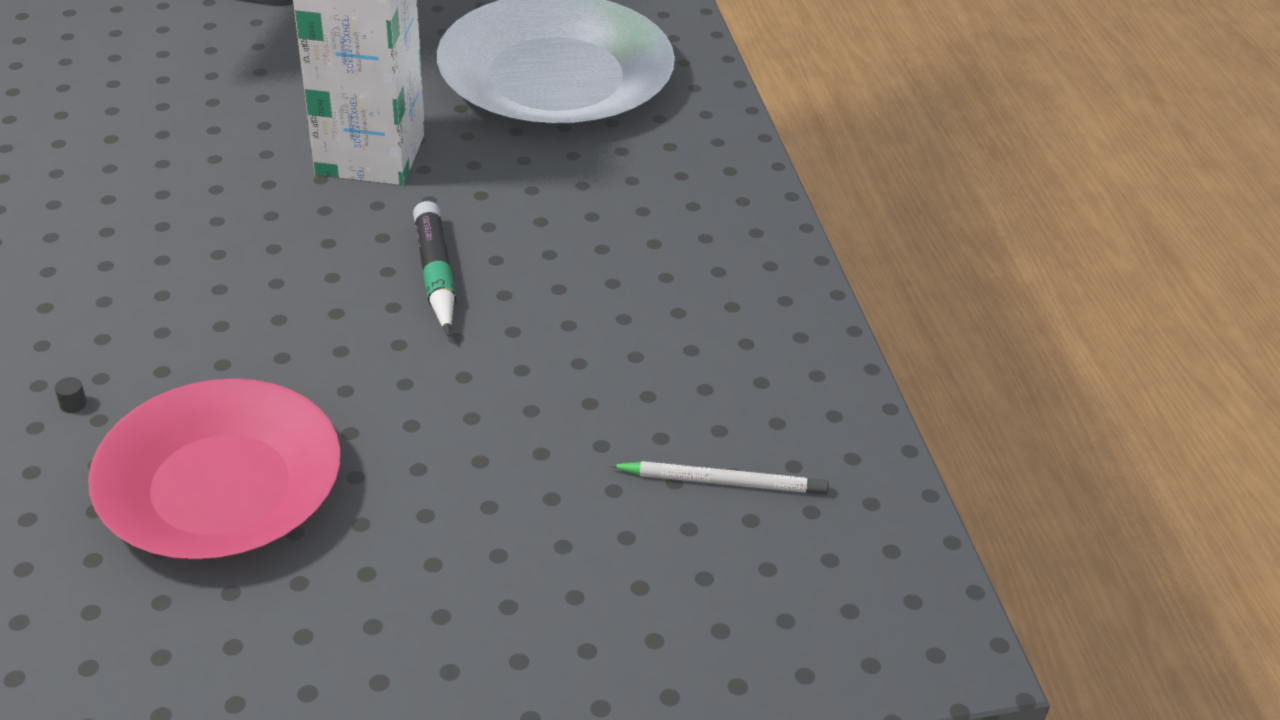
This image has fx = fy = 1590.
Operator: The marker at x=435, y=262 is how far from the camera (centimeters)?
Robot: 106.3cm
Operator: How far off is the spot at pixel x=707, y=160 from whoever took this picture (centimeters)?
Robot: 119.1cm
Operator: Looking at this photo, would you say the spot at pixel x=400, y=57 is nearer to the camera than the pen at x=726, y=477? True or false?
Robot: False
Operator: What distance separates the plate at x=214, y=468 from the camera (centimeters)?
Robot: 93.9cm
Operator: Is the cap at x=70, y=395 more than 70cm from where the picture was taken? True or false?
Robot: True
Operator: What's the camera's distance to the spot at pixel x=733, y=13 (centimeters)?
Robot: 259.6cm
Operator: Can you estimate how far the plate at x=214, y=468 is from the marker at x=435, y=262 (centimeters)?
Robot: 21.2cm
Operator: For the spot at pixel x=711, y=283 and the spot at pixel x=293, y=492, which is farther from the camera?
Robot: The spot at pixel x=711, y=283
